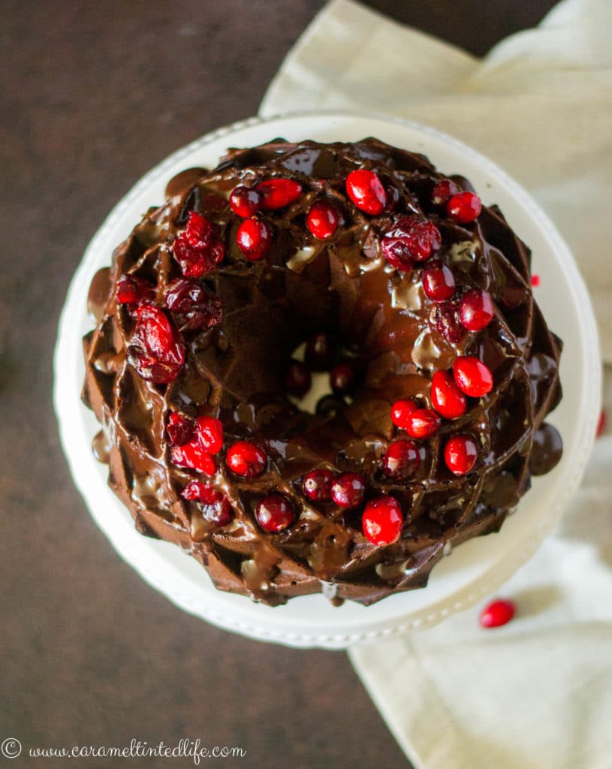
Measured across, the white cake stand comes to 28 cm.
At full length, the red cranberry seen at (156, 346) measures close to 4 cm.
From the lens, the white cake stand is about 56 cm away.
